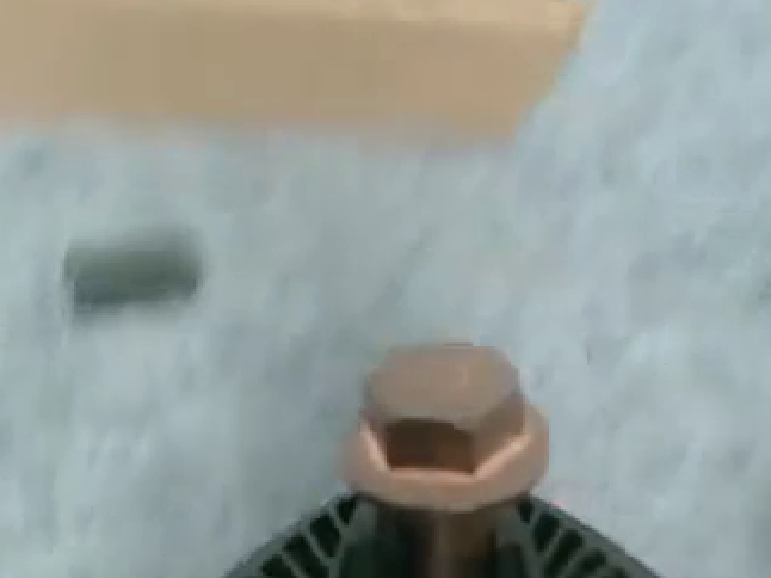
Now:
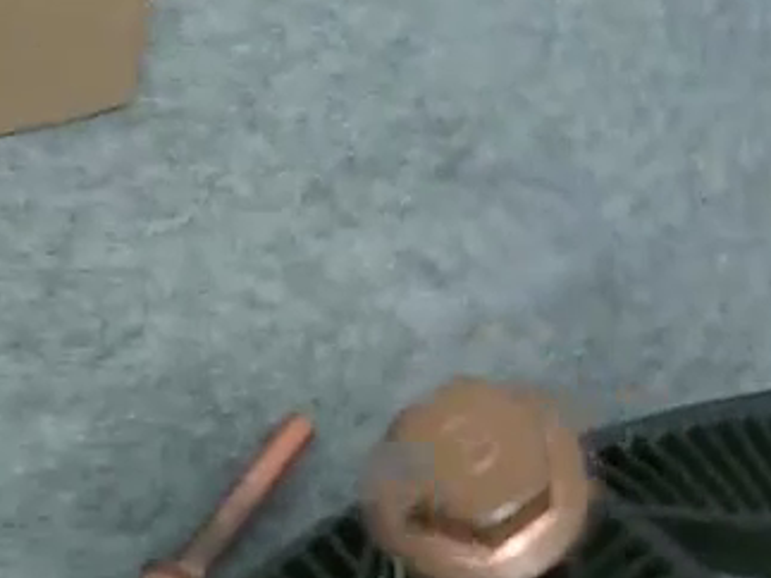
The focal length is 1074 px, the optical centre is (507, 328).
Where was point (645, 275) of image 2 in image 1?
out of view
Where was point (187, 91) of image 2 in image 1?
[558, 137]
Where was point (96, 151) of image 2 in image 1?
[464, 173]
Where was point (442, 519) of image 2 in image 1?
moved
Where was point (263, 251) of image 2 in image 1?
[577, 316]
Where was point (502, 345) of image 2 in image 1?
[764, 482]
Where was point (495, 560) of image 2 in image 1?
moved
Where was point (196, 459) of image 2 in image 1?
hidden
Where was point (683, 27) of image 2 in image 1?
out of view
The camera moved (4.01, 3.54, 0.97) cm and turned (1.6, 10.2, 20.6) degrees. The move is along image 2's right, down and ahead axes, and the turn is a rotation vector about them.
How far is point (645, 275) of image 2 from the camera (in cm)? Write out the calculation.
In image 1: out of view, so can't triangulate
Depth by eye ~ 42.4 cm
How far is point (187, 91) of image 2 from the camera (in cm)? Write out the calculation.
In image 1: (558, 137)
Lens distortion: small
Corrected for the turn = (558, 137) rotated by (-1.6, -10.2, -20.6) degrees = (304, 194)
Parallax in x = 304 - 187 = 117 px
Pixels from centre = 304 - 507 = -203 px
Depth = (focal length * move right - pixels from centre * move ahead) / parallax = (1074 * 4.01 - (-203) * 0.97) / 117 = (4306.74 - (-196.91)) / 117 = 4503.65 / 117 = 38.5 cm
